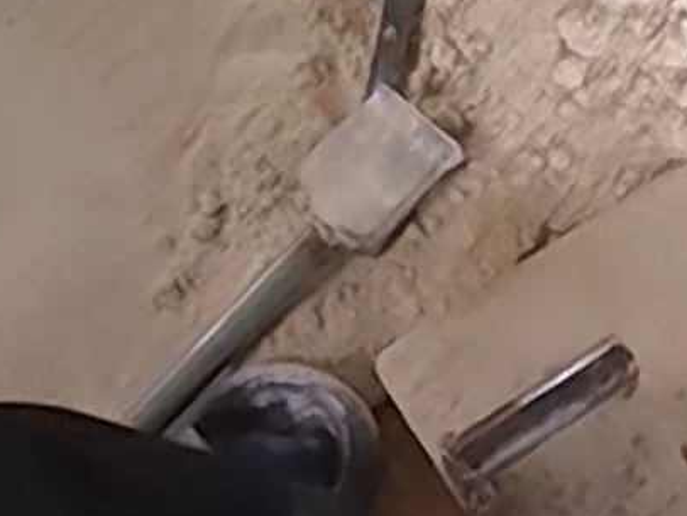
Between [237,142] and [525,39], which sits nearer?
[525,39]

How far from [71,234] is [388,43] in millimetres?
209

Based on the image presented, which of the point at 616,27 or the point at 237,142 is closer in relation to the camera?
the point at 616,27

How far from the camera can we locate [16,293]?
2.317 ft

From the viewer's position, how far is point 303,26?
71.5 cm

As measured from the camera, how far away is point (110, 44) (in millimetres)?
740

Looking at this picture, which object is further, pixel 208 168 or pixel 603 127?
pixel 208 168

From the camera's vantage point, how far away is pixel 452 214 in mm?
632

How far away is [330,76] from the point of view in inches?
27.75

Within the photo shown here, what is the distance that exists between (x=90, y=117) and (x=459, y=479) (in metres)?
0.323

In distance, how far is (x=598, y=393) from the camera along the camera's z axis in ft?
1.827

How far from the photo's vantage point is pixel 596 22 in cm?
61.6

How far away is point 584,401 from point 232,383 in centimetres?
18.6

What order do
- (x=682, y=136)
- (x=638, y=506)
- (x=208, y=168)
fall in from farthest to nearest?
(x=208, y=168) → (x=682, y=136) → (x=638, y=506)

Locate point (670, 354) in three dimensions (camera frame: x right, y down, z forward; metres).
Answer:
(0.168, 0.050, 0.607)

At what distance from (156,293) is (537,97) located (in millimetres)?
236

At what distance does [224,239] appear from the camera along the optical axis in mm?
689

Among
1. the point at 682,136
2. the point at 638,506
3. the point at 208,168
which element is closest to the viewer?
the point at 638,506

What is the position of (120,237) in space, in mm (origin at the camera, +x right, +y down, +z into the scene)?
(-123, -13, 702)

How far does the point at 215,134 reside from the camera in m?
0.710

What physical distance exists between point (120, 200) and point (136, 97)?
0.210 ft

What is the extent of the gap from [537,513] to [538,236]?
14.6 centimetres

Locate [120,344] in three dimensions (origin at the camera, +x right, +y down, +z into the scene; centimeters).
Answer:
(-11.8, 4.5, 68.2)
